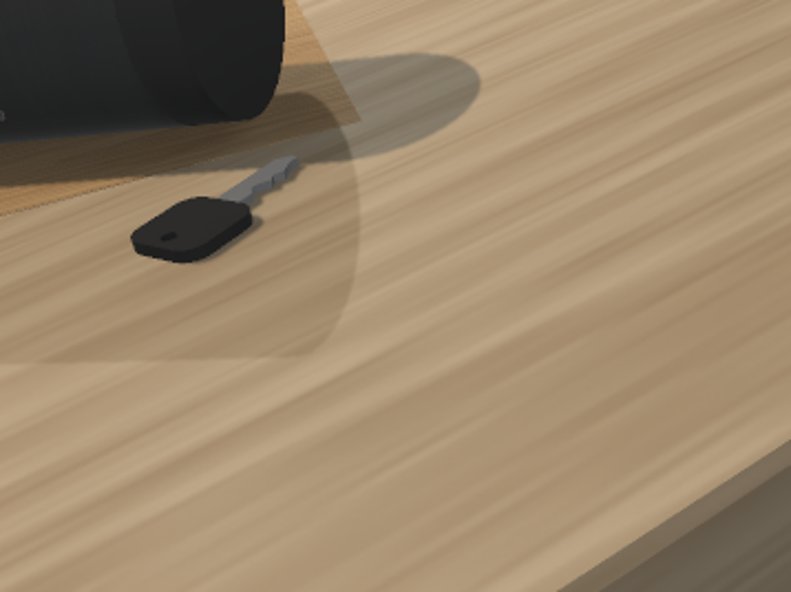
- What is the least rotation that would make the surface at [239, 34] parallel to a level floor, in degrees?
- 90°
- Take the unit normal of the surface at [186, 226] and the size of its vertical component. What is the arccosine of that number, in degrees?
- 1°
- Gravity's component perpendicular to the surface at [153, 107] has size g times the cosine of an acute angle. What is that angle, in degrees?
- 53°
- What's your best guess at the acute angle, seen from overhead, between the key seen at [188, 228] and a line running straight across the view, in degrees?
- 53°
